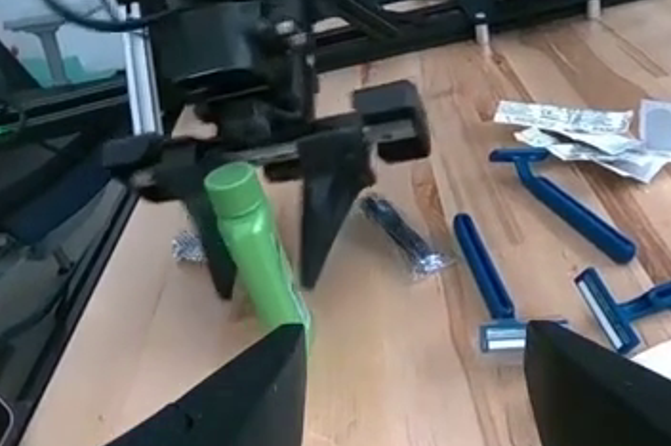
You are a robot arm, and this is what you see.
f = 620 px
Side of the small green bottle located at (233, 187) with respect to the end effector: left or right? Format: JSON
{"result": "left"}

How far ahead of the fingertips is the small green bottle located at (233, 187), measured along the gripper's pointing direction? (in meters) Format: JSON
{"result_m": 0.148}

